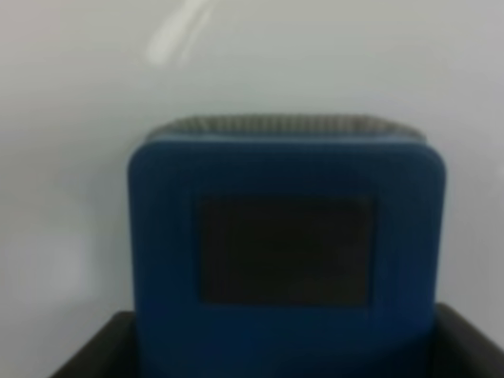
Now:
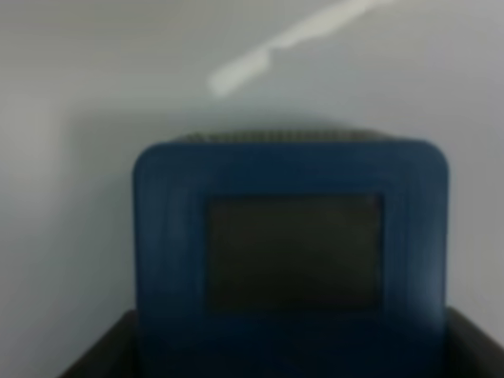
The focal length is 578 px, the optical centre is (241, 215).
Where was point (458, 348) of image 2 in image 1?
on the gripper
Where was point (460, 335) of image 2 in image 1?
on the gripper
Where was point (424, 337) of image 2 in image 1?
moved
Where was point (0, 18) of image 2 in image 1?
out of view
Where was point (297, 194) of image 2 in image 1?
moved
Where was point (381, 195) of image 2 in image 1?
moved
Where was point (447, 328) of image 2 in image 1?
on the gripper
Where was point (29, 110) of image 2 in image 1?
out of view
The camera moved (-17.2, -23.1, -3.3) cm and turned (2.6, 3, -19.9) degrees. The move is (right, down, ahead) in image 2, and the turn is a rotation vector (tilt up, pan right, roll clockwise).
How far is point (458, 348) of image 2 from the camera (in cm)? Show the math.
In image 1: it moves with the camera, so can't triangulate
Depth by eye: about 9.4 cm
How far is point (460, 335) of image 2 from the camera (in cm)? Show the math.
In image 1: it moves with the camera, so can't triangulate
Depth by eye: about 9.6 cm
